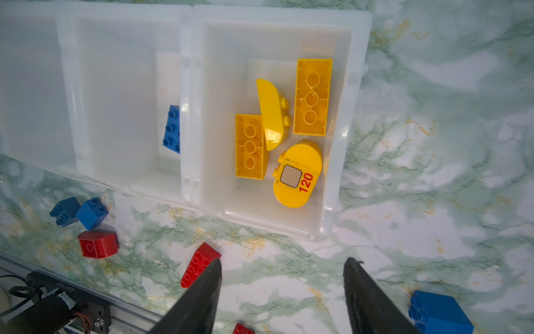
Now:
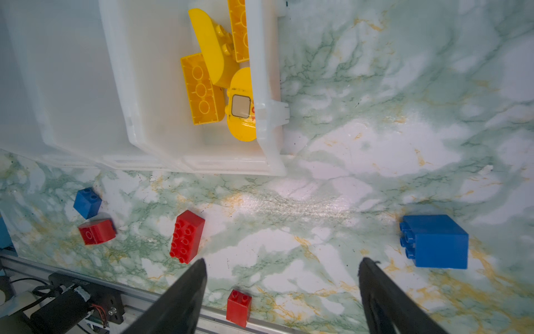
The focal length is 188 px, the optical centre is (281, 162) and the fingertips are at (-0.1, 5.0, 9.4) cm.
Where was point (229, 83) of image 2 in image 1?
[283, 153]
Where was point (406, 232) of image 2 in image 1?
[418, 310]
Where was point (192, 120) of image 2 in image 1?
[235, 172]
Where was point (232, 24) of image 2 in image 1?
[296, 99]
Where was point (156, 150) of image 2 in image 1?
[204, 206]
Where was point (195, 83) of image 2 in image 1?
[246, 139]
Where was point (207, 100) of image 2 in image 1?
[254, 157]
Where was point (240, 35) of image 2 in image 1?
[301, 110]
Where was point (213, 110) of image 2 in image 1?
[258, 168]
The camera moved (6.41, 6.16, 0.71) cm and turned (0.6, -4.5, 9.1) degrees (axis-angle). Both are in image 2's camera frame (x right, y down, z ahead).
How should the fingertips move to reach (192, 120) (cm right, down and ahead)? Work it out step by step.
In image 1: (235, 172)
Lens distortion: small
With the camera's turn undone = (235, 172) rotated by (-0.6, 4.5, -9.1) degrees = (253, 180)
Parallax in x = 253 − 192 = 61 px
Pixels from centre = 253 − 281 = -28 px
Depth = (focal length × move right − pixels from centre × move ahead) ÷ parallax = (188 × 6.41 − (-28) × 0.71) ÷ 61 = (1205.08 − (-19.88)) ÷ 61 = 1224.96 ÷ 61 = 20.1 cm
Right of the camera ≈ -9.6 cm
Down from the camera ≈ -4.3 cm
From the fingertips = (right, down, depth) − fingertips = (-9.6, -4.3, 20.1) − (-0.1, 5.0, 9.4) = (-9.5, -9.3, 10.7) cm
Between the fingers? no
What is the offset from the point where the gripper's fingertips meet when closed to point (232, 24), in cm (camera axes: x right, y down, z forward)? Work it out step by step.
In image 1: (296, 99)
Lens distortion: small
With the camera's turn undone = (296, 99) rotated by (-0.6, 4.5, -9.1) degrees = (301, 98)
Parallax in y = 98 − 24 = 74 px
Pixels from centre = 98 − 162 = -64 px
Depth = (focal length × move down − pixels from centre × move ahead) ÷ parallax = (188 × 6.16 − (-64) × 0.71) ÷ 74 = (1158.08 − (-45.44)) ÷ 74 = 1203.52 ÷ 74 = 16.3 cm
Right of the camera ≈ -4.4 cm
Down from the camera ≈ -11.3 cm
From the fingertips = (right, down, depth) − fingertips = (-4.4, -11.3, 16.3) − (-0.1, 5.0, 9.4) = (-4.3, -16.3, 6.9) cm
Between the fingers? no
